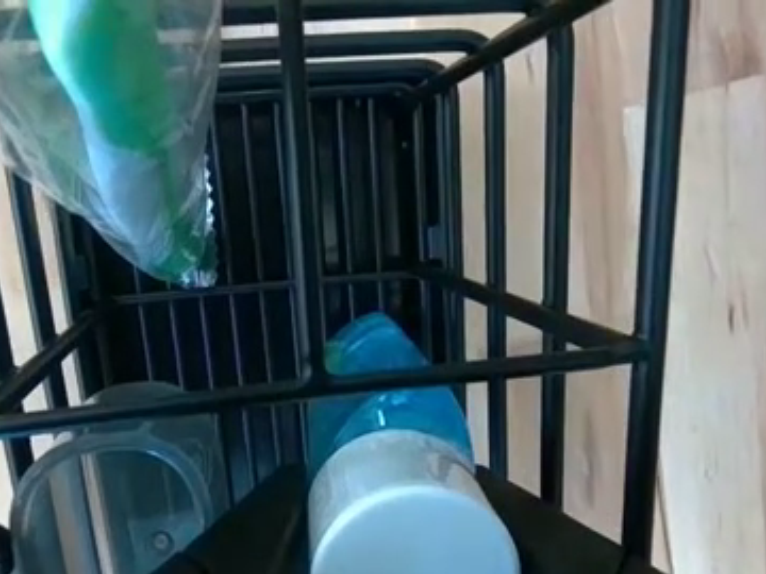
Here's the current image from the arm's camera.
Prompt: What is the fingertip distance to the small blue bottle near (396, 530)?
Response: 3.8 cm in a straight line.

